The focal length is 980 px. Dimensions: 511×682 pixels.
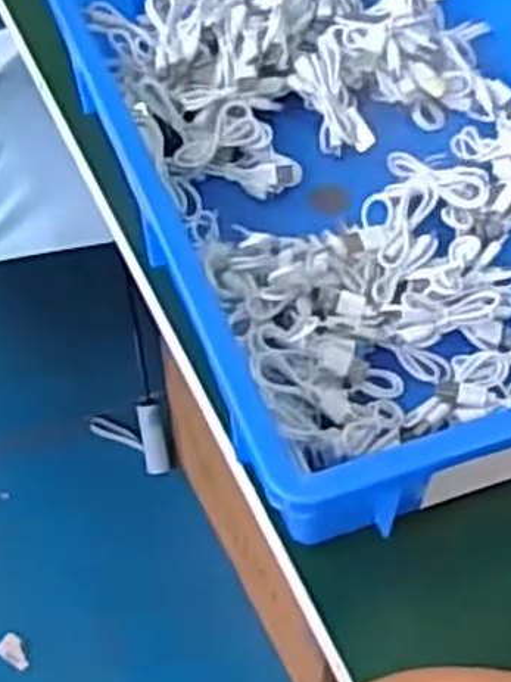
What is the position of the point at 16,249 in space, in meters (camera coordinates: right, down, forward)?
(-0.199, -0.074, 0.840)

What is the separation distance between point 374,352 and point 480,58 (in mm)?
270

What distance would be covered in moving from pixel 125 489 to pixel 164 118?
97.4 cm

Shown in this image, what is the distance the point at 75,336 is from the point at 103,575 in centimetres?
37.4

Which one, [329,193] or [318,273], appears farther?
[329,193]

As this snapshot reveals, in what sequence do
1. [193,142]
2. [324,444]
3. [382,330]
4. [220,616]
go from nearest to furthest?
[324,444] < [382,330] < [193,142] < [220,616]

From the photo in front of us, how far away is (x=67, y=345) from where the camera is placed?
154.2cm

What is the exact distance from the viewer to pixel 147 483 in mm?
1533

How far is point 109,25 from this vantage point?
659mm

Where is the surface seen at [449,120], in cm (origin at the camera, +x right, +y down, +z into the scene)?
(13.1, -14.6, 68.1)

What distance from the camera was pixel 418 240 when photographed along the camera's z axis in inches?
22.77

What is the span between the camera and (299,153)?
65.3cm

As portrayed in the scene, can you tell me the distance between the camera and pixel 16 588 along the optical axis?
4.792 feet

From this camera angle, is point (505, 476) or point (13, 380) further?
point (13, 380)

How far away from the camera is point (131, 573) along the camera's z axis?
149.3 cm

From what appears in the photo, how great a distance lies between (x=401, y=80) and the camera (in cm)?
66.5

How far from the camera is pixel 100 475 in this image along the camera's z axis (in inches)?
60.07

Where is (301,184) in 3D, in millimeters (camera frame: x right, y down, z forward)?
(29, -97, 639)

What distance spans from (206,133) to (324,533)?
0.937ft

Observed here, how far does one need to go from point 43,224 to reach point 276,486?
1.666ft

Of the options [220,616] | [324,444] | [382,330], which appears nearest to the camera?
[324,444]

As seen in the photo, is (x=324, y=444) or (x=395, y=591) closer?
(x=324, y=444)

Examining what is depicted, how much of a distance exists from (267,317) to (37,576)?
3.522ft
